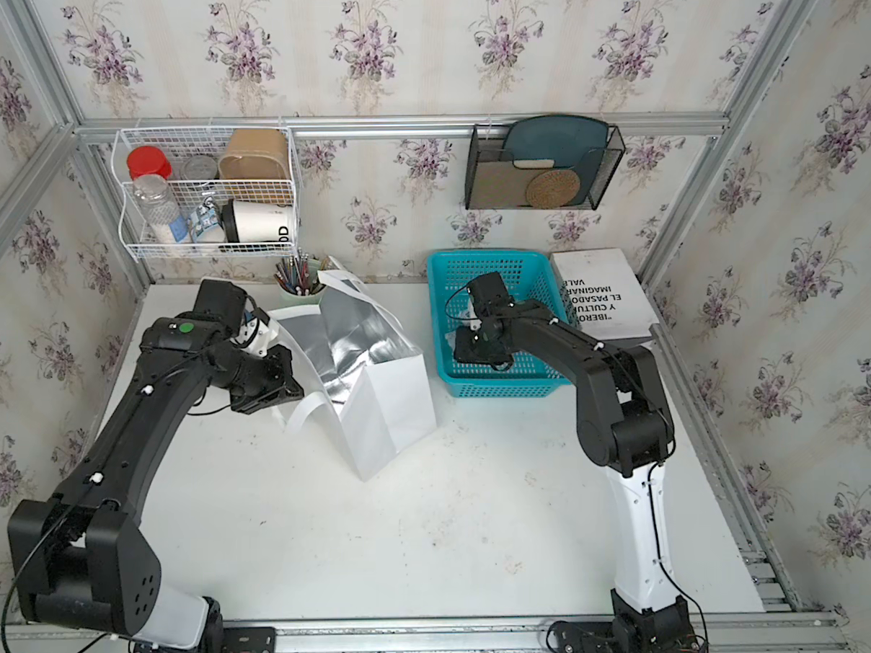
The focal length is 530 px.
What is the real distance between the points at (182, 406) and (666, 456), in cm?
54.9
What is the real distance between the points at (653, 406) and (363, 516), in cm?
49.3
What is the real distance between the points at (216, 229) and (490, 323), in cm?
50.8
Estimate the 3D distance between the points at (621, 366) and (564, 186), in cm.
49.3
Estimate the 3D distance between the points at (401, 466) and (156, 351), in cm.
52.4
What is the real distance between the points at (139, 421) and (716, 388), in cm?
105.5
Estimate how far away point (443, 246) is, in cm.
120.4
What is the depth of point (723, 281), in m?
1.03
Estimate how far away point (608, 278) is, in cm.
112.1
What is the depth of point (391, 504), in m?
0.90
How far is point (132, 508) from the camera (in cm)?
44.5
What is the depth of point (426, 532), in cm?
86.2
